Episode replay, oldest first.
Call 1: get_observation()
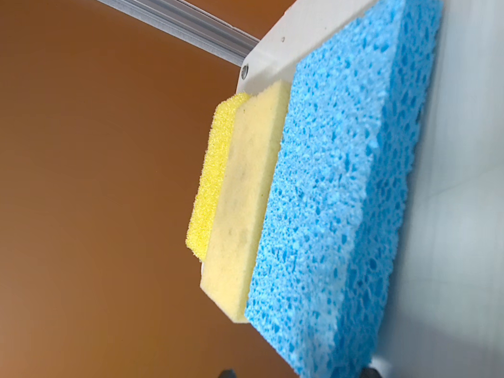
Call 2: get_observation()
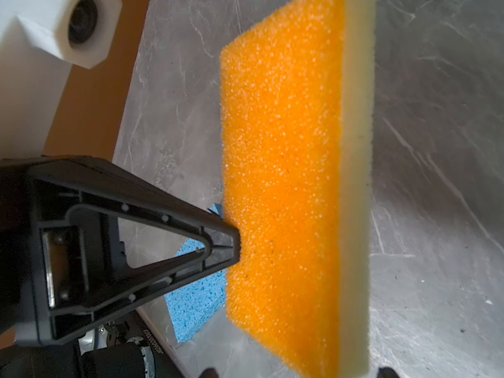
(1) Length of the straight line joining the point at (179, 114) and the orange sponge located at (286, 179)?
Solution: 33cm
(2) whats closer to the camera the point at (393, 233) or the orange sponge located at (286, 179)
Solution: the orange sponge located at (286, 179)
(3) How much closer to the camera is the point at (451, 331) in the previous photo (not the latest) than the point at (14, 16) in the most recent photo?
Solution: 5cm
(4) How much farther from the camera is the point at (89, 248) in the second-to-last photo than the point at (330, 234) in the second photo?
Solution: 45cm
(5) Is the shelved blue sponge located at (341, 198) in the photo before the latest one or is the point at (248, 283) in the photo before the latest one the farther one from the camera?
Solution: the point at (248, 283) in the photo before the latest one
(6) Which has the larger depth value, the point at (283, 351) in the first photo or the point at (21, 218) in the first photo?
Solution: the point at (21, 218) in the first photo
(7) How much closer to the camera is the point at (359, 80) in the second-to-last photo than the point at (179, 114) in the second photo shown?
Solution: 31cm
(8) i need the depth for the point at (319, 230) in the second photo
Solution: 10cm
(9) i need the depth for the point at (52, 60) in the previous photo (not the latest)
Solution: 54cm
